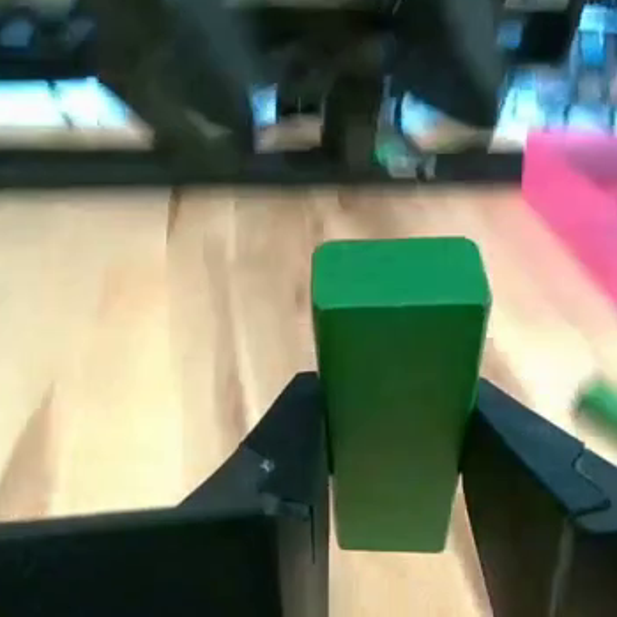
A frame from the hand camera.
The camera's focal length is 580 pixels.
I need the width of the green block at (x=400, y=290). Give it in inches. I'd estimate 0.9 in.
